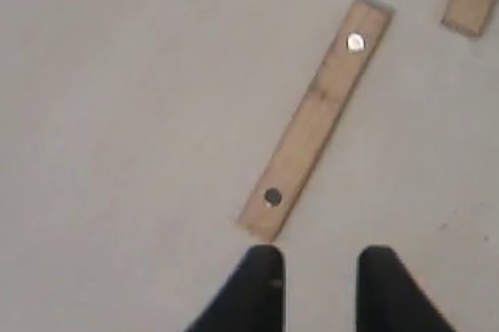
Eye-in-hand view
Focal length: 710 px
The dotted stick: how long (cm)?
Roughly 11.5 cm.
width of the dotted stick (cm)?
Around 1.9 cm across.
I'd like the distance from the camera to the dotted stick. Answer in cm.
Its depth is about 30.8 cm.
